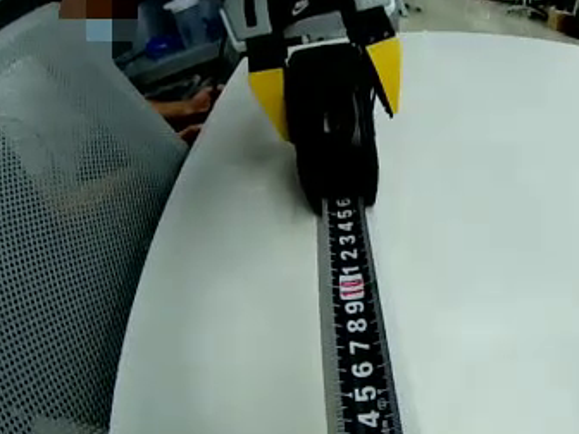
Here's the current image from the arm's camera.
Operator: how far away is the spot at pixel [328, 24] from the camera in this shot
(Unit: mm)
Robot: 918
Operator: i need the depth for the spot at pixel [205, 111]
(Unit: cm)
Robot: 88.1
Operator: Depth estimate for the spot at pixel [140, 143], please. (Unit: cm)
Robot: 29.3
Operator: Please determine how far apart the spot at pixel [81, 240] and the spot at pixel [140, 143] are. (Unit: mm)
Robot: 104
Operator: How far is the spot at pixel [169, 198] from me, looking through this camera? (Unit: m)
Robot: 0.272
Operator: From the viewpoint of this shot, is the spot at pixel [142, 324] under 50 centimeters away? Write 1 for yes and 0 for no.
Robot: 1
